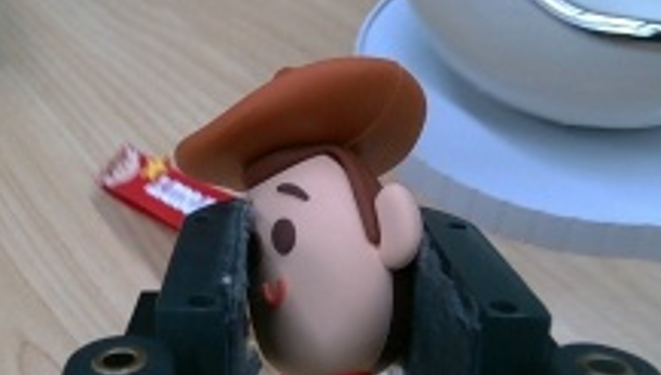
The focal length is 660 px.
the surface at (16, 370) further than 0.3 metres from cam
No
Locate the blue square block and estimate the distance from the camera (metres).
I don't see a blue square block.
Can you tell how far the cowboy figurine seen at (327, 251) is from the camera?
Approximately 0.092 metres
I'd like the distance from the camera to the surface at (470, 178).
Approximately 0.217 metres
